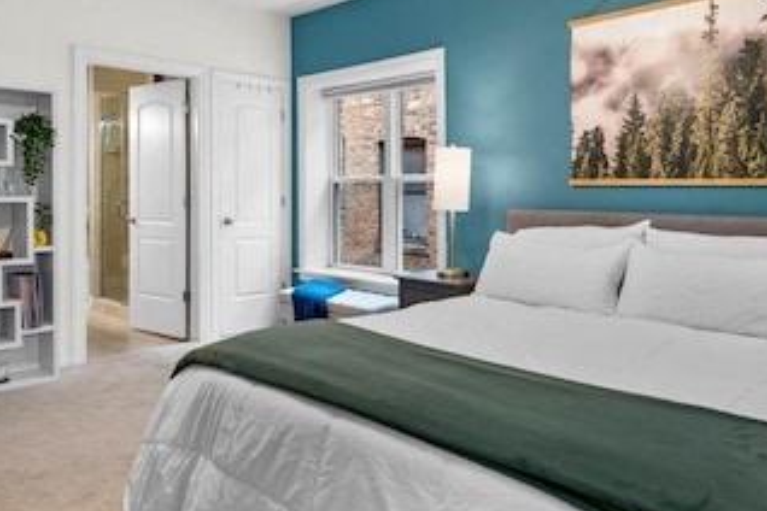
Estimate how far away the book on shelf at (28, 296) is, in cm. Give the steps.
Edges: (24, 270), (29, 329)
Physical size ≈ 35.7 cm
Apparent size = √((29 - 24)² + (329 - 270)²) = 59 px
Focal length ≈ 680 px
Distance from the camera = focal length · physical size / apparent size = 680 · 35.7 / 59 = 411.5 cm
